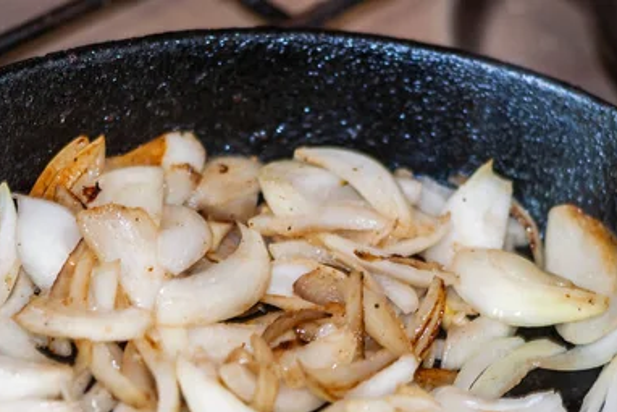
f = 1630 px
<question>Could you tell me how long the chunk of onion at x=520, y=290 is in the real world in cm? Just the number.</question>
<answer>4.6</answer>
<question>gripper aperture needed for the chunk of onion at x=520, y=290 in cm? Just the number.</question>
<answer>2.0</answer>
